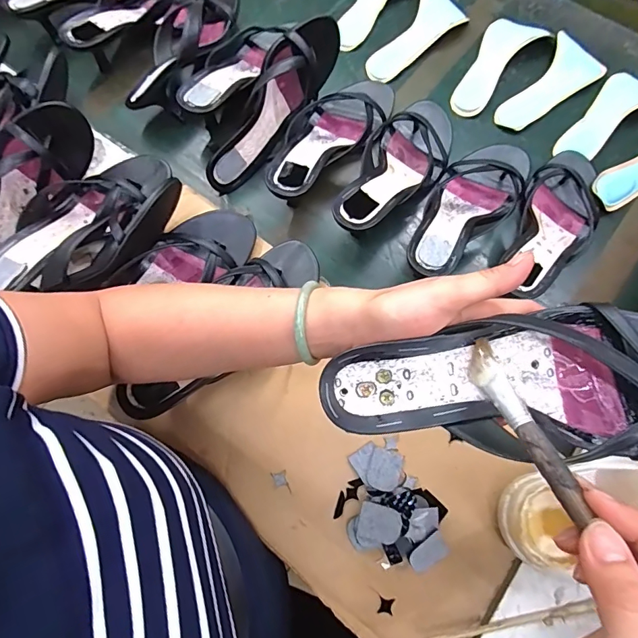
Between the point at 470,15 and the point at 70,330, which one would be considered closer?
the point at 70,330

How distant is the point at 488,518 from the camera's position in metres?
0.415

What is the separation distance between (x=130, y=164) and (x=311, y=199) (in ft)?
0.724

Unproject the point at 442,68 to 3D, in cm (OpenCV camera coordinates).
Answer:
(17.4, -35.3, 61.1)

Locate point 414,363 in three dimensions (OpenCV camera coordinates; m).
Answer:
(0.060, 0.028, 0.272)

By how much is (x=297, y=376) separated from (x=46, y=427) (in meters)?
0.264

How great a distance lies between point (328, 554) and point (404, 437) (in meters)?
0.133

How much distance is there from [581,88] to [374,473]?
0.587m

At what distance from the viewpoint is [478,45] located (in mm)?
624

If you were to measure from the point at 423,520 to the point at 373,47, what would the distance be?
0.616m

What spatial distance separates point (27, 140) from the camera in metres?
0.444

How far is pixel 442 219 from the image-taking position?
0.498m

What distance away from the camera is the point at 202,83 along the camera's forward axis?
53.2cm

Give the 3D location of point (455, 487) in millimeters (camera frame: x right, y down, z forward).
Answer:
(133, 165, 422)

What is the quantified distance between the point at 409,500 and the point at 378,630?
118mm

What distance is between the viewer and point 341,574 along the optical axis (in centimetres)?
41.0

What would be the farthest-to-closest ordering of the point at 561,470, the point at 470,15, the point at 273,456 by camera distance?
the point at 470,15 → the point at 273,456 → the point at 561,470

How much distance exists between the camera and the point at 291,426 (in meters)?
0.441

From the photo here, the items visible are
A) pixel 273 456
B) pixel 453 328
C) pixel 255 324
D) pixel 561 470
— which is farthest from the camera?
pixel 273 456

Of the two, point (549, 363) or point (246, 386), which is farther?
point (246, 386)

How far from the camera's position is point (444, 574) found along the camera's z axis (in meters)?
0.406

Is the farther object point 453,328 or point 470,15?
point 470,15

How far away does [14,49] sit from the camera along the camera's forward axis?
2.027ft
